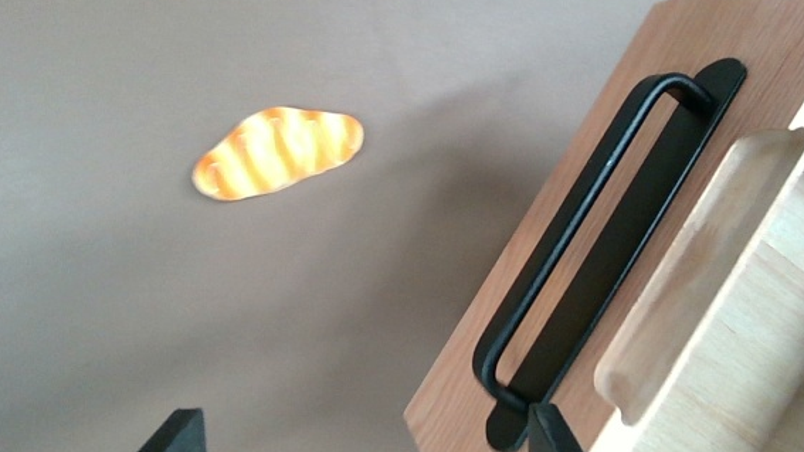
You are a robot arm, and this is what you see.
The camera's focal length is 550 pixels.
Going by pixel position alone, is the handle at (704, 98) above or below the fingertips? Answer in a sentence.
The handle at (704, 98) appears above the fingertips in the shot.
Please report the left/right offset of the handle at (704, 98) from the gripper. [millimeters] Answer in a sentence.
The TCP must translate sideways to align with the handle at (704, 98), by 144 mm right.
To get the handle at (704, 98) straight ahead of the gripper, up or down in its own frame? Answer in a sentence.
For pointing at the handle at (704, 98), the required vertical shift in the gripper frame is up.
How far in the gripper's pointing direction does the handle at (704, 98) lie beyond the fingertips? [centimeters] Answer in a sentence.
Ignoring sideways offset, the handle at (704, 98) is ahead of the fingertips along the approach axis by 9.1 cm.
